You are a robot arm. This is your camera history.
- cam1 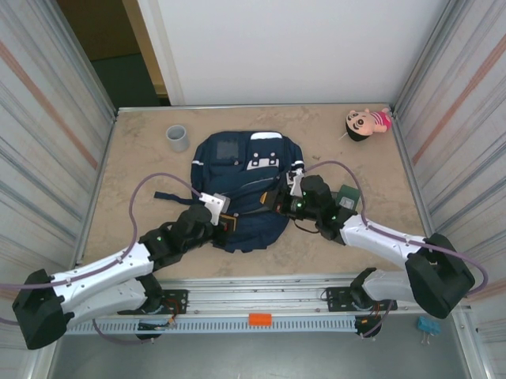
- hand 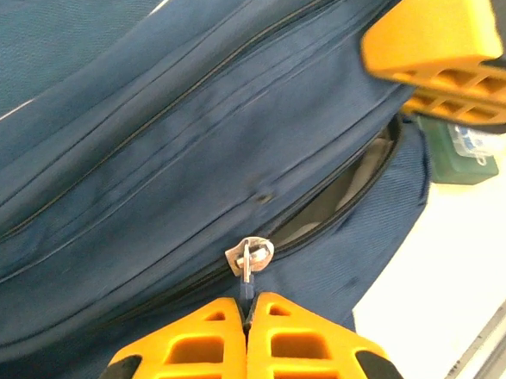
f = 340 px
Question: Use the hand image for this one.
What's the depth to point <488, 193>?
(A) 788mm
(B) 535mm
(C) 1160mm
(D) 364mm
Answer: (D)

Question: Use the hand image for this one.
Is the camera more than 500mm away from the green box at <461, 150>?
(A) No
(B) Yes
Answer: (A)

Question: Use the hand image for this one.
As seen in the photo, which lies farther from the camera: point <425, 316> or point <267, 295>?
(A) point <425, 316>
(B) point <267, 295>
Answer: (A)

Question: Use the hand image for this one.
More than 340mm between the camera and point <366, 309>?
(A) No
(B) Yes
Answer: (A)

